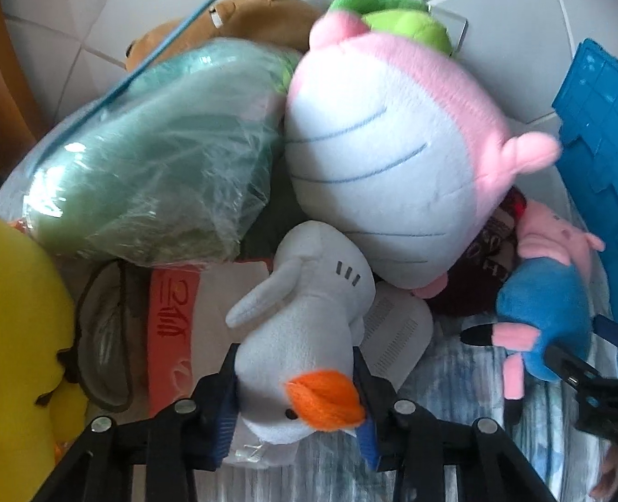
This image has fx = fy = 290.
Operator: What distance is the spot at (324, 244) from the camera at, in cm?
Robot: 13.5 cm
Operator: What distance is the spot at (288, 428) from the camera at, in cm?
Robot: 8.0 cm
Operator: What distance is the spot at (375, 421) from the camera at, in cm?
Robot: 6.7 cm
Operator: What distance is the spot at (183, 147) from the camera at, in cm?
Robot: 11.6 cm
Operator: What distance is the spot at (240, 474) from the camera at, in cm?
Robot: 14.7 cm
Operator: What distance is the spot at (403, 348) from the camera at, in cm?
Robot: 18.4 cm
